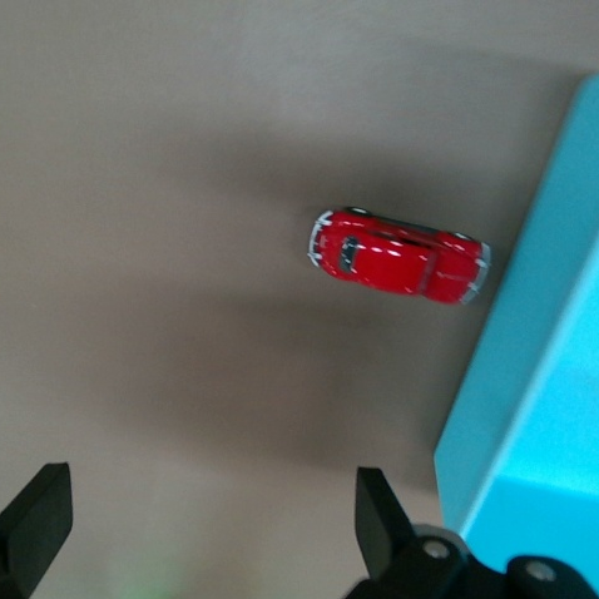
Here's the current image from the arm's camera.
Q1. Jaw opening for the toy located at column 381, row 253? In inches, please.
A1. Approx. 1.8 in.

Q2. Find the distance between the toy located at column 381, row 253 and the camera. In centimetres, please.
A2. Approx. 29.7 cm.

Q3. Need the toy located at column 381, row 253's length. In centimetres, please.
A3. Approx. 11.2 cm.

